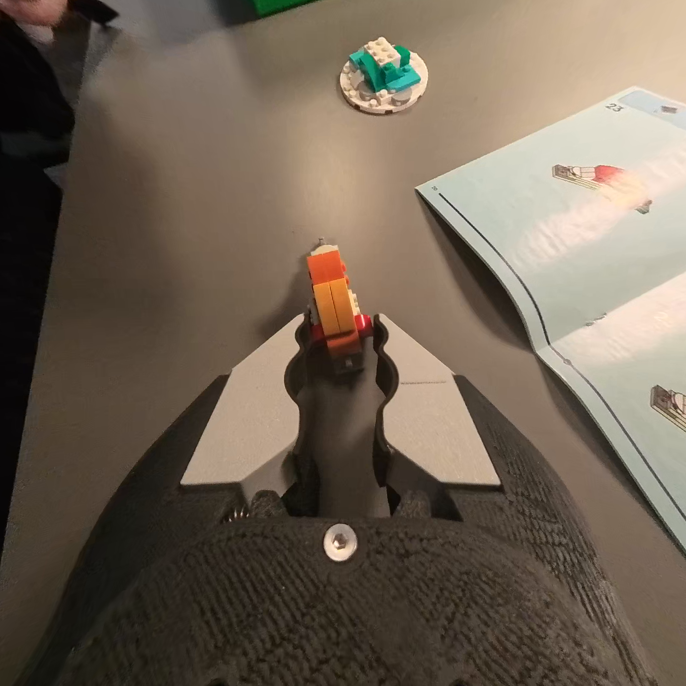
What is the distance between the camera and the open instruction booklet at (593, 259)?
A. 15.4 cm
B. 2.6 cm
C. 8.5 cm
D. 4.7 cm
A
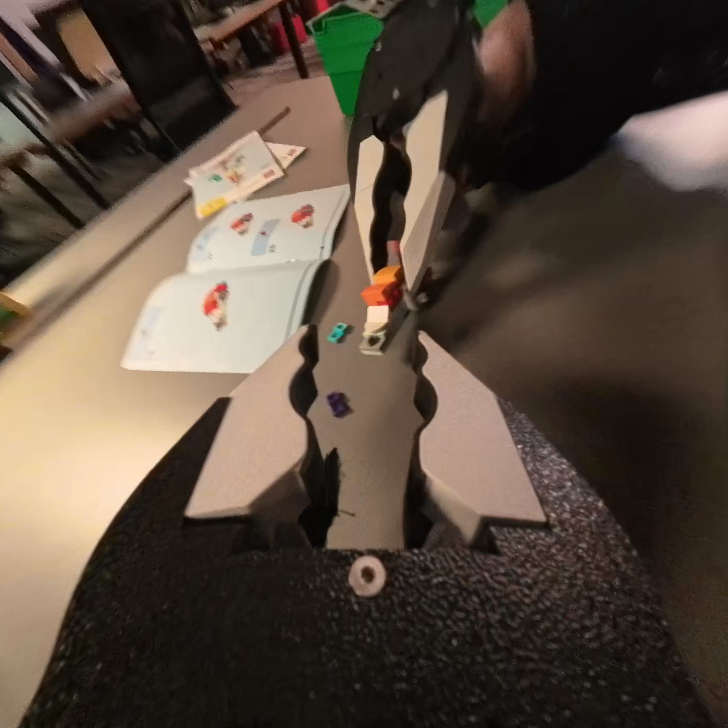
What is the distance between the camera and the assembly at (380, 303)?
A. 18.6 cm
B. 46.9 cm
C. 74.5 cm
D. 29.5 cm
A
